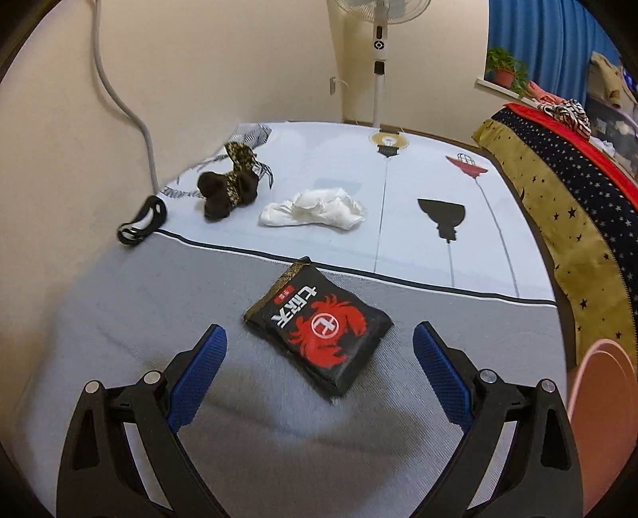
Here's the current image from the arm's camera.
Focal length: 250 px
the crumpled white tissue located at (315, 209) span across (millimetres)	32
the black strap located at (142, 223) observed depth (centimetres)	21.0
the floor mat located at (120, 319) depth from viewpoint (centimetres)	15.4
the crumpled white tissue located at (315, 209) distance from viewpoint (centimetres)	21.4
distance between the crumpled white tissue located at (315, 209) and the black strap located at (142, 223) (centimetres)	18.6
